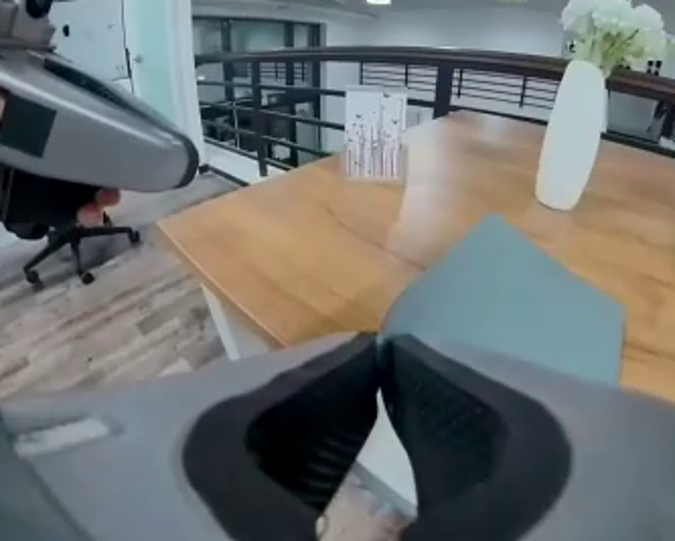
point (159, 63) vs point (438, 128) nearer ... point (438, 128)
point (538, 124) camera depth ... 780 mm
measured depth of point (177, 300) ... 1336 mm
